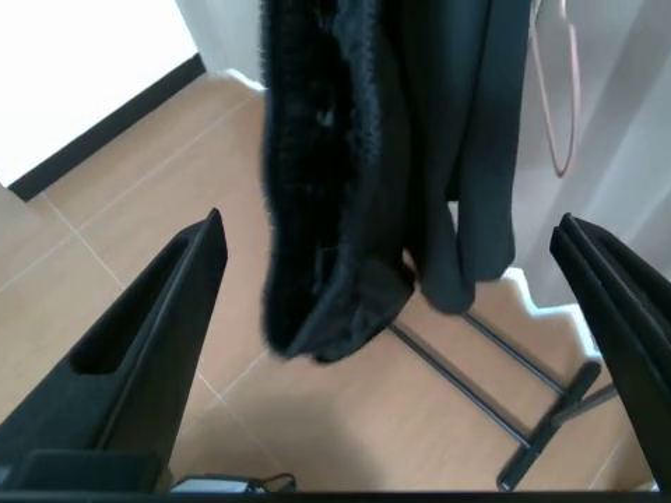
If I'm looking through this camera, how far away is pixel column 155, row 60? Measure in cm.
172.1 cm.

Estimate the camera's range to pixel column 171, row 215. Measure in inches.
62.2 in.

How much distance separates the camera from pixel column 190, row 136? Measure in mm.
1755 mm.

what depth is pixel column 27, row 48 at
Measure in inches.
55.3 in.

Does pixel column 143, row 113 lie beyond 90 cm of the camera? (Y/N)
Y.

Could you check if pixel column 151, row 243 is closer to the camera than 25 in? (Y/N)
N.

